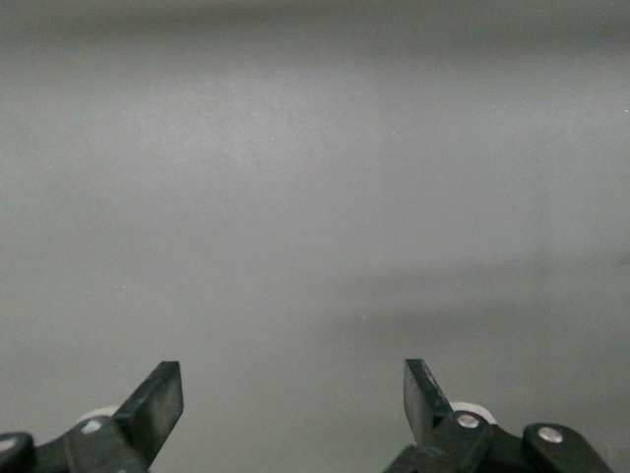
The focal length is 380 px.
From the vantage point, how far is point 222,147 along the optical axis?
0.582 metres

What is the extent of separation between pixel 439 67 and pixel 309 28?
0.657 feet

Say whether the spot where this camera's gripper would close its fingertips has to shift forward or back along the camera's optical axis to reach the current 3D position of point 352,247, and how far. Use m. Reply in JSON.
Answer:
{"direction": "forward", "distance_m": 0.437}

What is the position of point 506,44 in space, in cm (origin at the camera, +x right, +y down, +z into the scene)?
(27.7, -28.8, 55.6)

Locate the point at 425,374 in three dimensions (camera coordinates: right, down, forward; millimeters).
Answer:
(38, 47, 134)

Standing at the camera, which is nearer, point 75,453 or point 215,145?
point 75,453

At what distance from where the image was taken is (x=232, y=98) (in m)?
0.571

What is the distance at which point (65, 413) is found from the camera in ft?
2.109

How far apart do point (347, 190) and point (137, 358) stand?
44.2cm

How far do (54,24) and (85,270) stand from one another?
1.218 feet

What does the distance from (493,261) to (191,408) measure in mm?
554

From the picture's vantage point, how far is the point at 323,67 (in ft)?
1.850

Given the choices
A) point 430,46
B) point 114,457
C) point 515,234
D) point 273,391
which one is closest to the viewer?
point 114,457

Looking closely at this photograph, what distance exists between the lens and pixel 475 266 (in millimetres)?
603

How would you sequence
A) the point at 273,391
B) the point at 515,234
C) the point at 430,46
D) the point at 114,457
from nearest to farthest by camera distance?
the point at 114,457 < the point at 430,46 < the point at 515,234 < the point at 273,391

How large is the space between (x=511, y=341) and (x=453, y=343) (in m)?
0.095

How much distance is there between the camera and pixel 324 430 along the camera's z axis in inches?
25.34

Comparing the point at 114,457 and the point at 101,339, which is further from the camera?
the point at 101,339

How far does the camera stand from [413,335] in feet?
2.032

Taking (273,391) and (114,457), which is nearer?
(114,457)

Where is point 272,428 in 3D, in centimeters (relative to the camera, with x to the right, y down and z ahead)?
(-7.8, 31.8, 64.5)

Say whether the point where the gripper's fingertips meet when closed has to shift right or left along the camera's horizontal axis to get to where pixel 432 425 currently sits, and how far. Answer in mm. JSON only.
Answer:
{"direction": "right", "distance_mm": 45}

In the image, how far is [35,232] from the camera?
60.3 centimetres

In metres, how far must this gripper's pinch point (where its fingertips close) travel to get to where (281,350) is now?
0.479

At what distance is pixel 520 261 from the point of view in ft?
1.971

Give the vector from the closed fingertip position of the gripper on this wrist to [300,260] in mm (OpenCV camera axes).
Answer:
(-17, -31, 440)

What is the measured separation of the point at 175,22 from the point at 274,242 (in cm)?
35.7
